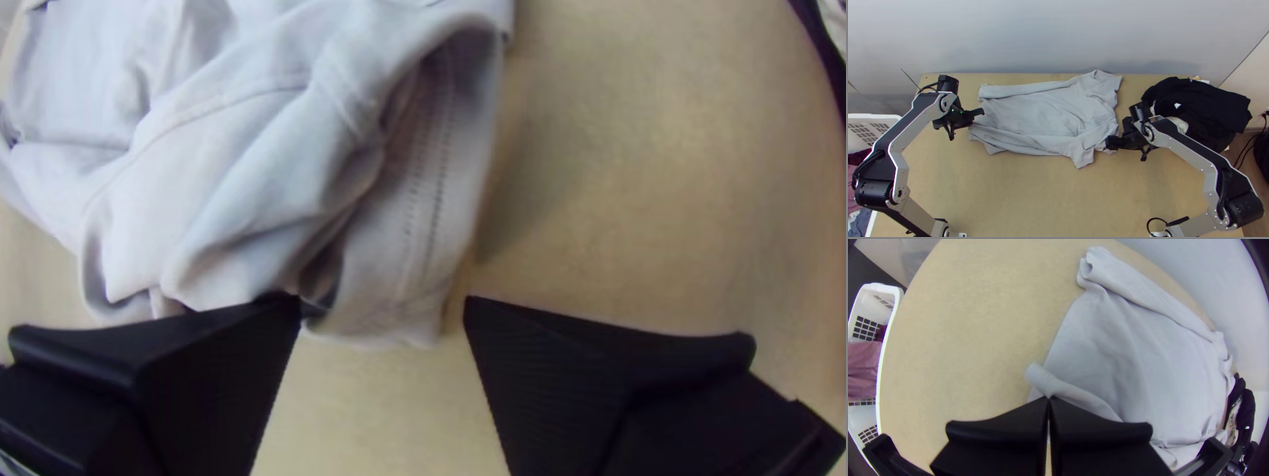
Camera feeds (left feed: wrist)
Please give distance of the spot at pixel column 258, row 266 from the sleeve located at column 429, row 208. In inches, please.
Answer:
Approx. 1.9 inches.
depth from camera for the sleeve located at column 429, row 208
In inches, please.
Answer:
Approx. 3.9 inches.
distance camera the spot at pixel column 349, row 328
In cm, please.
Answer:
Approx. 11.3 centimetres.
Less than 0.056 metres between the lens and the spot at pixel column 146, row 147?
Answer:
No.
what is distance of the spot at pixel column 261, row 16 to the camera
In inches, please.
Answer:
Approx. 5.0 inches.
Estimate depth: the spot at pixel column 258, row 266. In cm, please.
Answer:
Approx. 9.1 centimetres.
